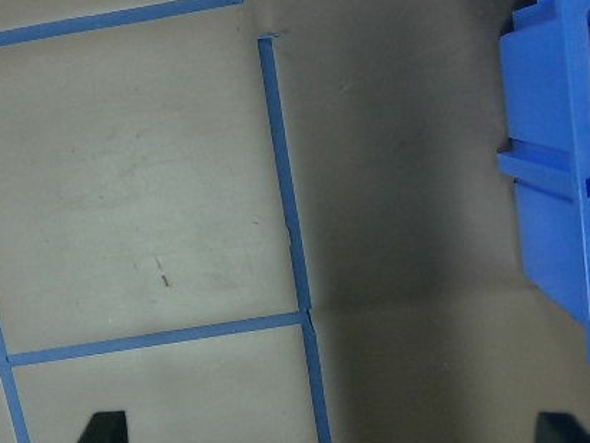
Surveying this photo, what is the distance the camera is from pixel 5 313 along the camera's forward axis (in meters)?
0.50

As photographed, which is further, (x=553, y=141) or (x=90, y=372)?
(x=90, y=372)

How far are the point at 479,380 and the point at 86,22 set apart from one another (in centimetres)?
39.5

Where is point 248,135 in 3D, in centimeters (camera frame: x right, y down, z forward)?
(-3.4, -6.2, 47.9)

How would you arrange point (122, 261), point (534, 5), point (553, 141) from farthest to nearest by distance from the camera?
point (122, 261) > point (534, 5) > point (553, 141)

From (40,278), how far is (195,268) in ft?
0.39

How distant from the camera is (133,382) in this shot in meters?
0.52

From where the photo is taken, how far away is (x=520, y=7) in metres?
0.46

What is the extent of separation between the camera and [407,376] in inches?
20.39

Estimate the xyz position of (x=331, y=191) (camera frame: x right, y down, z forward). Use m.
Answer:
(0.027, -0.022, 0.488)

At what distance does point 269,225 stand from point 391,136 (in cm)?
11.0

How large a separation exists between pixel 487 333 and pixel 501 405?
0.06 meters

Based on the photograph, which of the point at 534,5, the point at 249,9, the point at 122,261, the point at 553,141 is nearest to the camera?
the point at 553,141

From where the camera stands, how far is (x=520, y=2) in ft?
1.52

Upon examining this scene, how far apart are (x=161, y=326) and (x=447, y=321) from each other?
21.9 cm

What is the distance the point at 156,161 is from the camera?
482 millimetres

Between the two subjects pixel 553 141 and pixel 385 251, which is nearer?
pixel 553 141

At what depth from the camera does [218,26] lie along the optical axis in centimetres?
46.3

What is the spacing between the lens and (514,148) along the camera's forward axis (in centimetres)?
47.7

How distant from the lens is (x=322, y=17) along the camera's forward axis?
463 mm

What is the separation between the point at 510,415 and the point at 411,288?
5.09 inches

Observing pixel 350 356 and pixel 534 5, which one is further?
pixel 350 356

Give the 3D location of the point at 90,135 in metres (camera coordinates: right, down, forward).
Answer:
(-0.149, -0.063, 0.477)
